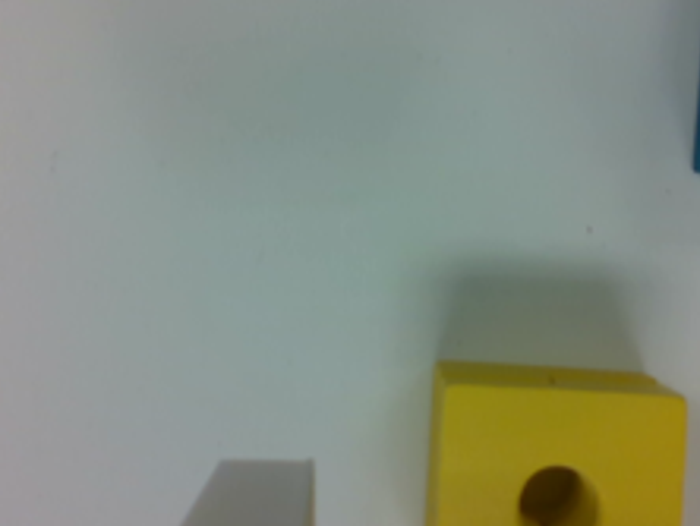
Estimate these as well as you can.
The estimated depth of point [203, 404] from the camera is 23.1 centimeters.
Point [320, 366] sits 23.1 centimeters from the camera.
Between point [143, 177] and point [600, 159], the distance is 10.8 centimeters.
From where the picture was taken, point [361, 20] is about 22.6 centimeters away.
